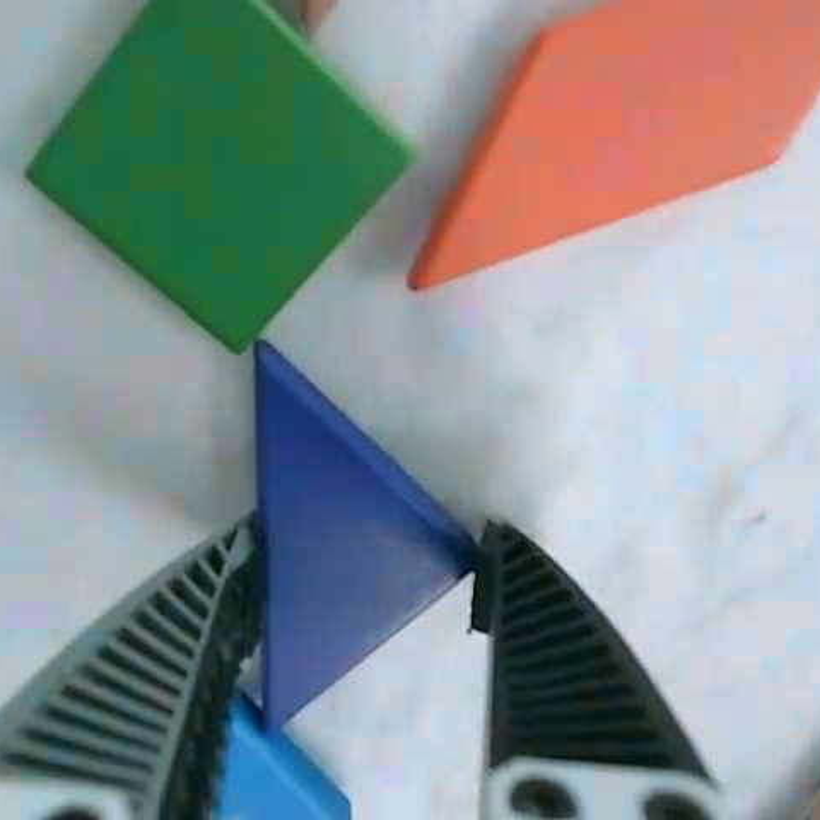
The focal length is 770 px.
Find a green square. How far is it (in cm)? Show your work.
Pixel: (212, 154)
Edge pixels: (109, 58), (328, 250)
Apparent size = sqrt((328 - 109)^2 + (250 - 58)^2) = 291 px
Actual size ≈ 3.5 cm
Depth = focal length * actual size / apparent size = 770 * 3.5 / 291 = 9.3 cm
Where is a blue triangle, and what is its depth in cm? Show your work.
Pixel: (364, 550)
Edge pixels: (262, 535), (463, 529)
Apparent size = sqrt((463 - 262)^2 + (535 - 529)^2) = 201 px
Actual size ≈ 3.0 cm
Depth = focal length * actual size / apparent size = 770 * 3.0 / 201 = 11.5 cm
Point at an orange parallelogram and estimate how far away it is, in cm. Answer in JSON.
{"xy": [638, 103], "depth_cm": 9.5}
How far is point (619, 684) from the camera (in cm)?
8.7
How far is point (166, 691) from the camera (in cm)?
9.0
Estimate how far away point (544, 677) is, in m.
0.090
